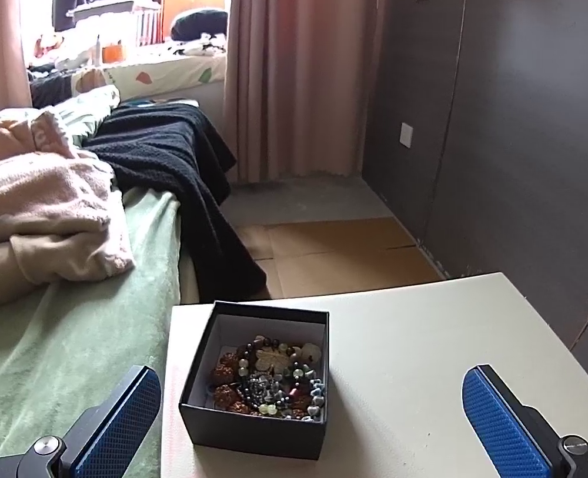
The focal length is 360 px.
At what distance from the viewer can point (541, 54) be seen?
642mm

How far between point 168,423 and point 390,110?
1508 mm

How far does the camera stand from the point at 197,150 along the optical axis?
1102mm

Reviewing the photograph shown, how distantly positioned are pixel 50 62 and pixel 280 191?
1677 millimetres

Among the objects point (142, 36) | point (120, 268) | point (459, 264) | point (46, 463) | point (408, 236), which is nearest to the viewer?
point (46, 463)

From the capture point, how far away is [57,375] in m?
0.291

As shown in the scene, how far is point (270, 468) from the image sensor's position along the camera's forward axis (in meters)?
0.237

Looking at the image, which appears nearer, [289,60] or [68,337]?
[68,337]

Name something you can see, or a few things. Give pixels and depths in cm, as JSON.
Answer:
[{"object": "cream table", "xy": [395, 471], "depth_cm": 23.4}, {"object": "dark panelled wall", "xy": [571, 118], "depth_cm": 59.7}, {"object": "black throw", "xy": [177, 165], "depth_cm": 72.9}, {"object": "small black open box", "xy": [258, 383], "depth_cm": 28.1}]

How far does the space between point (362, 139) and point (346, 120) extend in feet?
0.558

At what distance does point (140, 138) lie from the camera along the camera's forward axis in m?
0.954

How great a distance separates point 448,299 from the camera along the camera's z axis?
1.355ft

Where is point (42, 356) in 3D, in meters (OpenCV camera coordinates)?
(-0.276, 0.121, 0.310)

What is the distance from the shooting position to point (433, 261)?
1.251m

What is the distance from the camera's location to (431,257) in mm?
1261

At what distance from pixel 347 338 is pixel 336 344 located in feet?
0.051

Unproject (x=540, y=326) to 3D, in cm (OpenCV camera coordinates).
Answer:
(30.3, 10.3, 36.3)

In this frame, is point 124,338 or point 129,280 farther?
point 129,280
